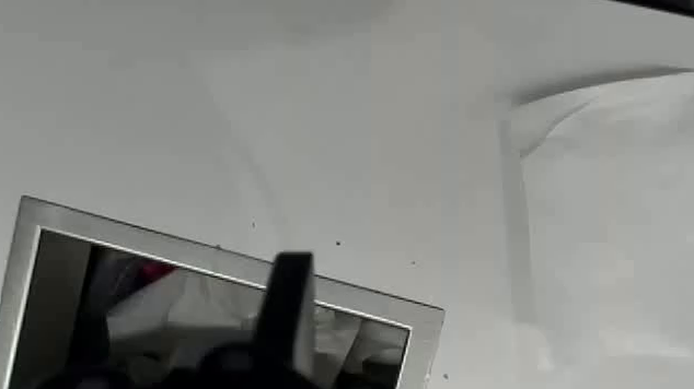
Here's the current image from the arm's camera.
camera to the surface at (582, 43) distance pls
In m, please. about 0.471 m
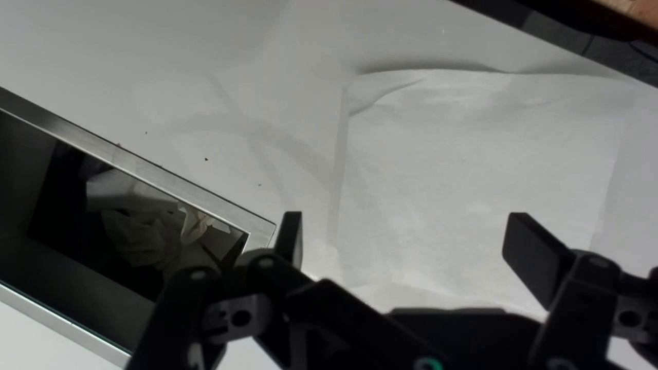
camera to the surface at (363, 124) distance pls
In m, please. about 0.285 m
